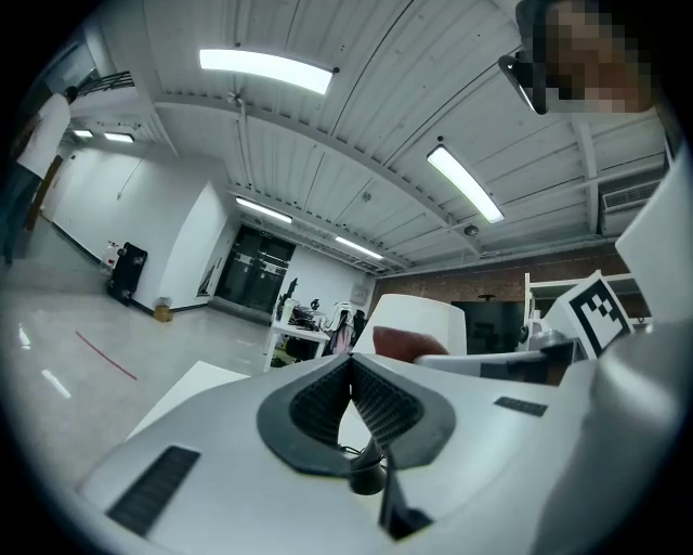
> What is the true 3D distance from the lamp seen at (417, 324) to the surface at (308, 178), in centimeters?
I get 278.6cm.
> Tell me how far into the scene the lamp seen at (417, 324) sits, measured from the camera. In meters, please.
Roughly 0.196m.
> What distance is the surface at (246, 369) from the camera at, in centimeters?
It's 176.6cm away.
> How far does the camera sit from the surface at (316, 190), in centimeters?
Roughly 257.9cm from the viewpoint.
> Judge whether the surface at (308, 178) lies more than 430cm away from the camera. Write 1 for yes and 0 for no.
0
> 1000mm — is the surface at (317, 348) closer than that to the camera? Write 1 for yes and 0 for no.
0
